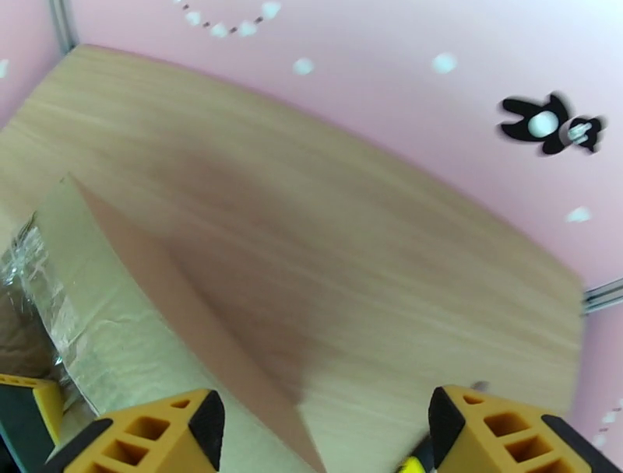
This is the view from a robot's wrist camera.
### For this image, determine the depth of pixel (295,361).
About 0.318 metres.

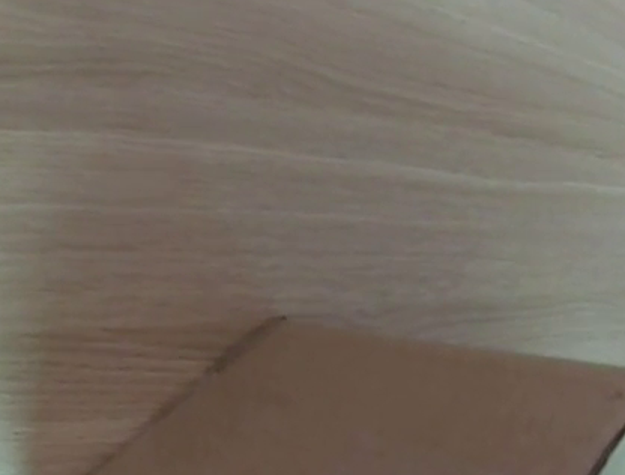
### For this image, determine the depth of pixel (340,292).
About 0.269 metres.

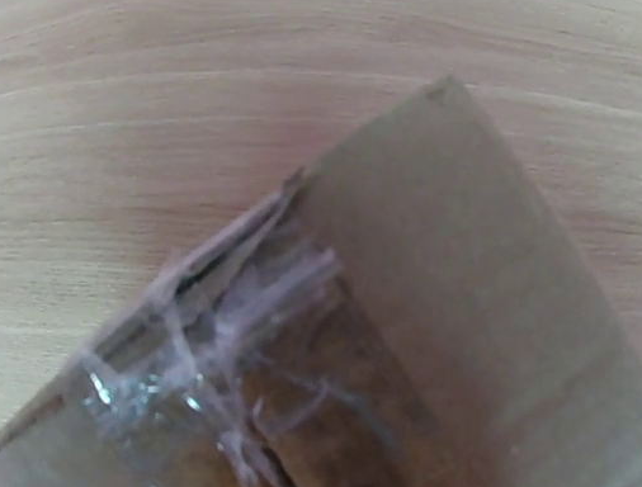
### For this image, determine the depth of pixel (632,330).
About 0.248 metres.

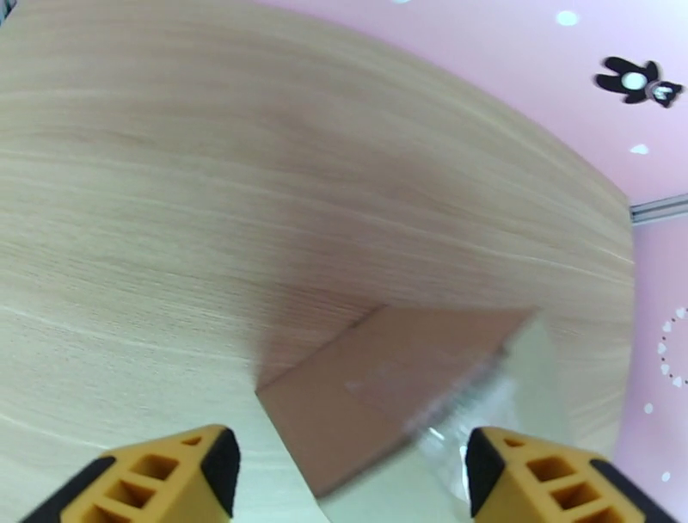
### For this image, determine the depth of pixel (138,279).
About 0.230 metres.

